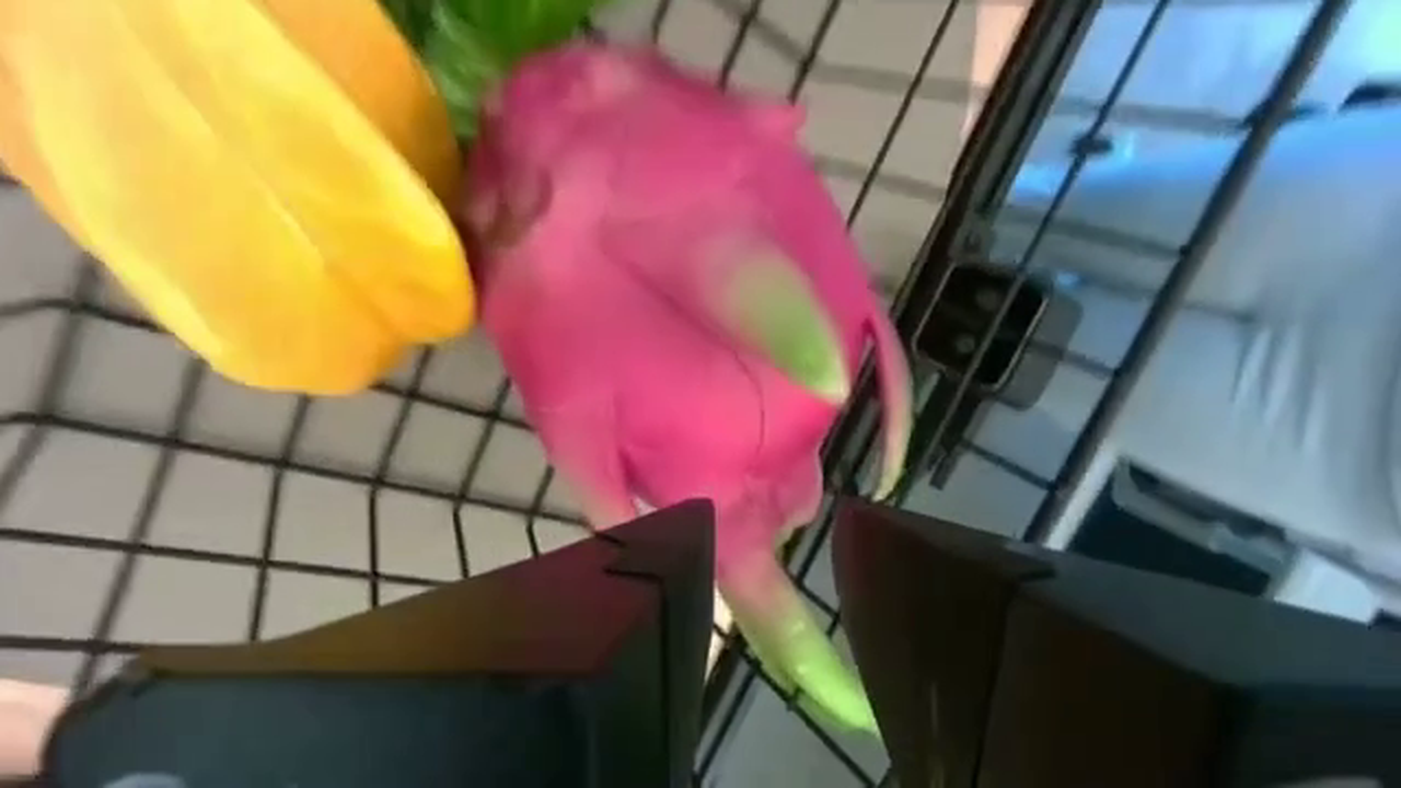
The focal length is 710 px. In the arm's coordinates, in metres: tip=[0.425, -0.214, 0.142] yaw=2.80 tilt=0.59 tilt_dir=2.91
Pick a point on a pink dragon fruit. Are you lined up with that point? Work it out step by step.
Pink dragon fruit: at (684, 316)
Where the gripper would land: (599, 423)
Gap right in the picture ≈ 0.012 m
Gap up in the picture ≈ 0.026 m
Picture right, in the arm's axes = (cos(yaw), sin(yaw)) = (cos(2.80), sin(2.80)) = (-0.942, 0.335)
Picture up, in the arm's axes = (-sin(yaw), cos(yaw)) = (-0.335, -0.942)
Move = gap right · picture right + gap up · picture up = 0.012 · (-0.942, 0.335) + 0.026 · (-0.335, -0.942) = (-0.020, -0.020) m
New position = tip + move = (0.425, -0.214) + (-0.020, -0.020) = (0.405, -0.234) m
Length of the move = √((-0.020)² + (-0.020)²) = 0.028 m
Lined up (within 0.02 m)? 0.028 ≥ 0.02, so no
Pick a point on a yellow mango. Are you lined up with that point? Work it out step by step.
Yellow mango: at (226, 130)
Where the gripper would land: (599, 423)
Gap right in the picture ≈ -0.061 m
Gap up in the picture ≈ 0.060 m
Picture right, in the arm's axes = (cos(yaw), sin(yaw)) = (cos(2.80), sin(2.80)) = (-0.942, 0.335)
Picture up, in the arm's axes = (-sin(yaw), cos(yaw)) = (-0.335, -0.942)
Move = gap right · picture right + gap up · picture up = -0.061 · (-0.942, 0.335) + 0.060 · (-0.335, -0.942) = (0.037, -0.077) m
New position = tip + move = (0.425, -0.214) + (0.037, -0.077) = (0.462, -0.291) m
Length of the move = √(0.037² + (-0.077)²) = 0.085 m
Lined up (within 0.02 m)? 0.085 ≥ 0.02, so no
